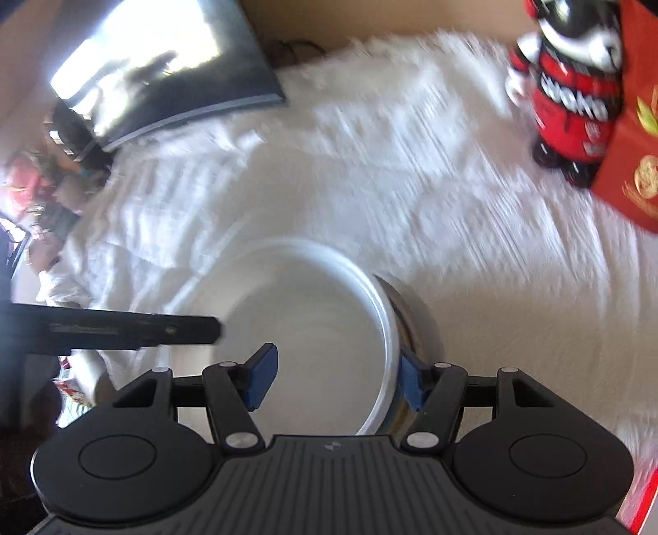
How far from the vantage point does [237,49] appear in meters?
0.287

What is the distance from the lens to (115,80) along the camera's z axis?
1.348ft

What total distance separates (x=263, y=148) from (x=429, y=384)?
37.2 cm

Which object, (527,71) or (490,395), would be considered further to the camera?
(527,71)

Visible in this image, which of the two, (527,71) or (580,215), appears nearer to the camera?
(527,71)

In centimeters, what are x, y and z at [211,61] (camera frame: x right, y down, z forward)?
(-16.4, -29.2, 31.8)

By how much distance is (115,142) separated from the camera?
0.633 m

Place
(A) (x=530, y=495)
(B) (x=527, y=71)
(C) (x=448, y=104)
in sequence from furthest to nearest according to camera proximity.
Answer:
1. (C) (x=448, y=104)
2. (B) (x=527, y=71)
3. (A) (x=530, y=495)

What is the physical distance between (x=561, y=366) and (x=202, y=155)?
0.530m

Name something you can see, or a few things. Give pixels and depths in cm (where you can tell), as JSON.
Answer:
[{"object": "steel bowl", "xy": [315, 329]}, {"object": "dark monitor", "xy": [156, 82], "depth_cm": 38.9}]

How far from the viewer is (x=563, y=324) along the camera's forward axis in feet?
0.696

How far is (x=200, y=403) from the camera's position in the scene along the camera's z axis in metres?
0.080

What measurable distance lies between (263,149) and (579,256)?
1.282 ft

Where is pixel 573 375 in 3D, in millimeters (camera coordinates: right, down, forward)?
(203, 83, 191)

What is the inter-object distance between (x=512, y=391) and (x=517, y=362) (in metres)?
0.188

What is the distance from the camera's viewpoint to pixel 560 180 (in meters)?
0.261

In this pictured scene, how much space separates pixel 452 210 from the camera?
0.968ft

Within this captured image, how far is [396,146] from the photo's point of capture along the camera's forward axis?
33.9 cm
